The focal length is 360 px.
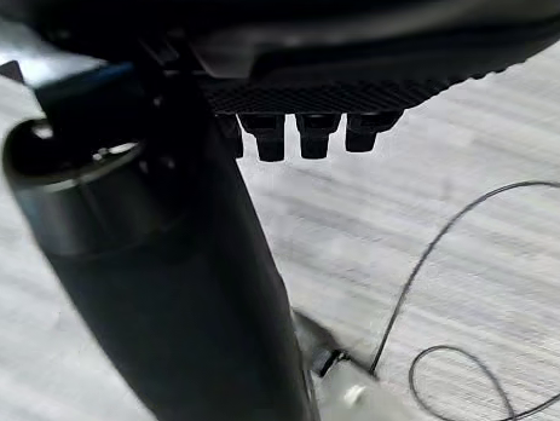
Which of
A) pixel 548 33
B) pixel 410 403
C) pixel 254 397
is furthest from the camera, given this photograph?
pixel 410 403

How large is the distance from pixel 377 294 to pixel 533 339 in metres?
0.262

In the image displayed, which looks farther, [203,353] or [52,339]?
[52,339]

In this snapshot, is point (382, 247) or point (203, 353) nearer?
point (203, 353)

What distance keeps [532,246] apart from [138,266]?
0.715 meters

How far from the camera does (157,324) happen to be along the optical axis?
65mm

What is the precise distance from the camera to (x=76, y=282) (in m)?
0.061

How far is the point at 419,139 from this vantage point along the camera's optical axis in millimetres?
667

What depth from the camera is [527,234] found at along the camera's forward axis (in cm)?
61.2

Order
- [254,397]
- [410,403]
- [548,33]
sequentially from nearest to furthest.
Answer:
[548,33] < [254,397] < [410,403]

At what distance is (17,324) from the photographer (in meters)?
0.688

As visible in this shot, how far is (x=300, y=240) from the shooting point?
2.146 ft

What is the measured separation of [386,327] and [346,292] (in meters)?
0.088

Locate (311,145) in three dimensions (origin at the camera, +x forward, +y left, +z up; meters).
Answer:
(0.157, -0.014, 0.028)

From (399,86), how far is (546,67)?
799 mm

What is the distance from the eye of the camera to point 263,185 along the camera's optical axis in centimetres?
68.5

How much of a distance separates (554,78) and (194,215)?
0.830 metres

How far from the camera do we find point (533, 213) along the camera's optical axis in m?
0.618

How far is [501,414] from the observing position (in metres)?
0.568

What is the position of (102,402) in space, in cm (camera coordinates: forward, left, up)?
(63.5, 31.1, -33.7)

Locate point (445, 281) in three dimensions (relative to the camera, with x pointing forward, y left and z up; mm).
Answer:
(611, -285, -122)

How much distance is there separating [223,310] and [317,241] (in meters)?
0.588

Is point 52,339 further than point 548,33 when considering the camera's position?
Yes
